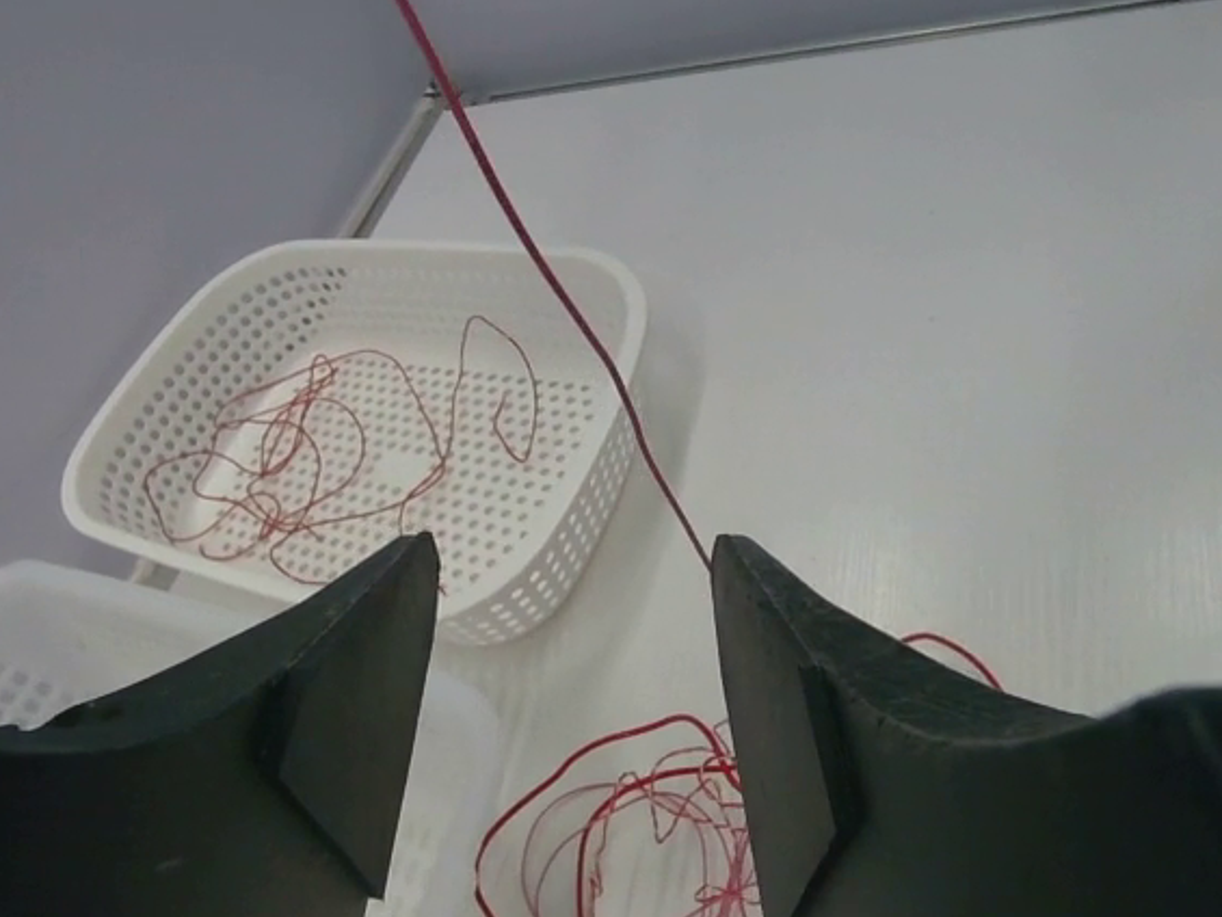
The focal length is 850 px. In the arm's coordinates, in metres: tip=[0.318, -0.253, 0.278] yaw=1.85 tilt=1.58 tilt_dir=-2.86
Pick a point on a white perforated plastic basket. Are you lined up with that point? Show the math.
White perforated plastic basket: pixel (44, 639)
Where the gripper would land if it went straight down: (812, 884)
Offset right in the picture ≈ -0.384 m
Offset up in the picture ≈ 0.134 m
Picture right, in the arm's axes = (cos(yaw), sin(yaw)) = (cos(1.85), sin(1.85)) = (-0.276, 0.961)
Picture up, in the arm's axes = (-sin(yaw), cos(yaw)) = (-0.961, -0.276)
Move = offset right · picture right + offset up · picture up = -0.384 · (-0.276, 0.961) + 0.134 · (-0.961, -0.276) = (-0.023, -0.406) m
Goal = tip + move = (0.318, -0.253) + (-0.023, -0.406) = (0.295, -0.659) m
Distance to move = √((-0.023)² + (-0.406)²) = 0.407 m
Lined up (within 0.02 m)? 0.407 ≥ 0.02, so no
